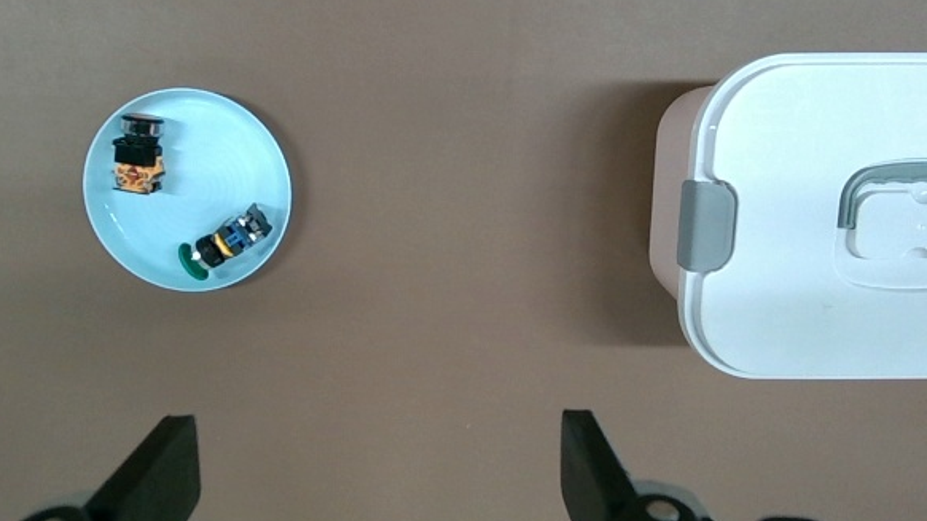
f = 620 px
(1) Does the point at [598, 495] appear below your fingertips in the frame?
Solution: Yes.
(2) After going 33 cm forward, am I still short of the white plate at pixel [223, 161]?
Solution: Yes.
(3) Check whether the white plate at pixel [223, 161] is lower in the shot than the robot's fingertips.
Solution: No.
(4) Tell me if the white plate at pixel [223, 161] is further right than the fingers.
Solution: No.
